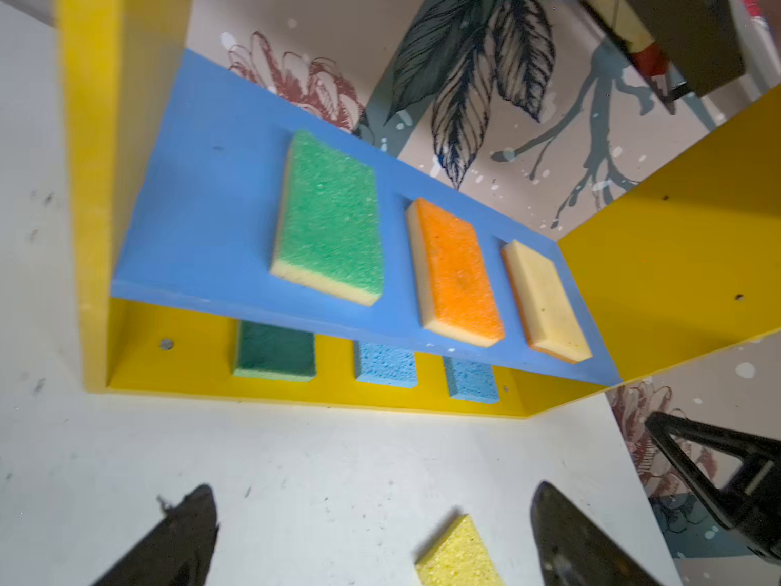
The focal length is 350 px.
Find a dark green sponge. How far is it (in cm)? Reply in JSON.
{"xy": [277, 351], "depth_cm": 30.7}
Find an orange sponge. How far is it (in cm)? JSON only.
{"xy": [458, 306], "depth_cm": 25.5}
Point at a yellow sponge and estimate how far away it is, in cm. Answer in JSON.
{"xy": [458, 573], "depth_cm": 32.0}
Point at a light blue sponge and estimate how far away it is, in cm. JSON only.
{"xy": [382, 364], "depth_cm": 37.4}
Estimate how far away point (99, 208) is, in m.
0.122
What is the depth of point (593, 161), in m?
0.611
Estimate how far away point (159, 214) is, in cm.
18.2
